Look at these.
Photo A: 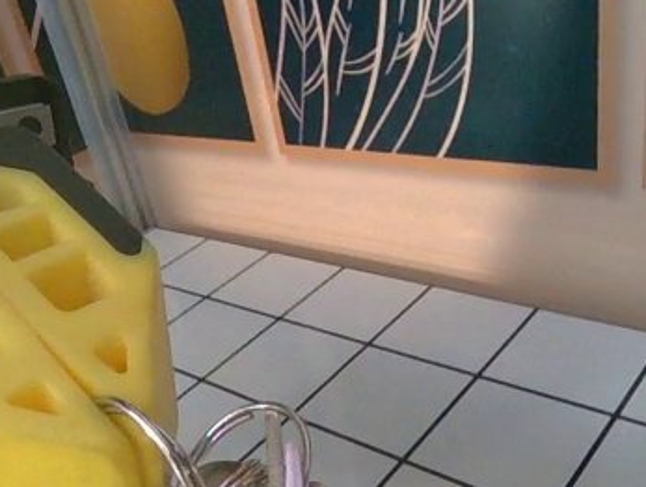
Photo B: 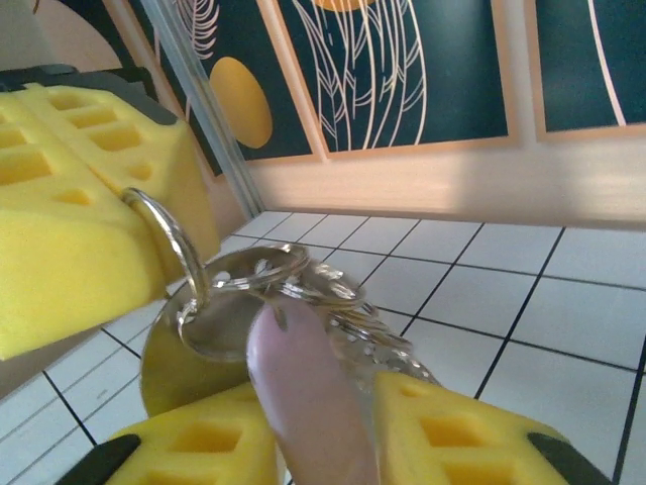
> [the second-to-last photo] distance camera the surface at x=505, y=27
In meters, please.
0.552 m
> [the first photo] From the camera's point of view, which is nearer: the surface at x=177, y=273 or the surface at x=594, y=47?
The surface at x=594, y=47
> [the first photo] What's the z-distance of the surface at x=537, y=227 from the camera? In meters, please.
0.605 m
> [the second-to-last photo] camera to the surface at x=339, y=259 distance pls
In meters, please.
0.749 m
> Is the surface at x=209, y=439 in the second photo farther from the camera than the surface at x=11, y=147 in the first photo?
No
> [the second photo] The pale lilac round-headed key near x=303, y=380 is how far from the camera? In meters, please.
0.069 m
